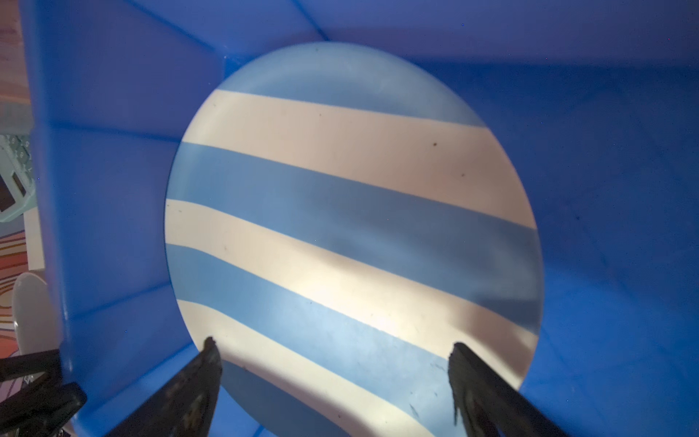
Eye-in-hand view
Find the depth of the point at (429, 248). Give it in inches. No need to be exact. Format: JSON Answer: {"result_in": 4}
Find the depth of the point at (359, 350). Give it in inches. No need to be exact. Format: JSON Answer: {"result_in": 5}
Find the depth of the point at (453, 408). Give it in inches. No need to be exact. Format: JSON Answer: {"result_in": 4}
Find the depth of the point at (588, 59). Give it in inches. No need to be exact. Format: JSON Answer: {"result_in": 4}
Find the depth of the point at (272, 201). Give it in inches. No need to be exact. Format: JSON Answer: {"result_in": 5}
